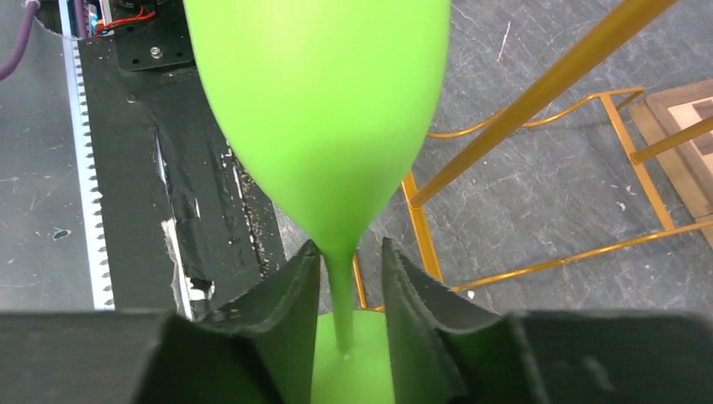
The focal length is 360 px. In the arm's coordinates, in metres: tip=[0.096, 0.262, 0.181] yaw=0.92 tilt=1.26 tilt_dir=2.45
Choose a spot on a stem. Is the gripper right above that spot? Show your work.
Stem: pixel (337, 261)
Where the gripper would land: (351, 245)
Error right in the image ≈ -0.008 m
Error up in the image ≈ -0.012 m
Image right, in the arm's axes = (cos(yaw), sin(yaw)) = (cos(0.92), sin(0.92)) = (0.606, 0.796)
Image up, in the arm's axes = (-sin(yaw), cos(yaw)) = (-0.796, 0.606)
Move = error right × image right + error up × image up = -0.008 × (0.606, 0.796) + (-0.012) × (-0.796, 0.606) = (0.005, -0.014) m
Goal = tip + move = (0.096, 0.262) + (0.005, -0.014) = (0.101, 0.248) m
Distance to move = √(0.005² + (-0.014)²) = 0.015 m
Lined up (within 0.02 m)? 0.015 < 0.02, so yes
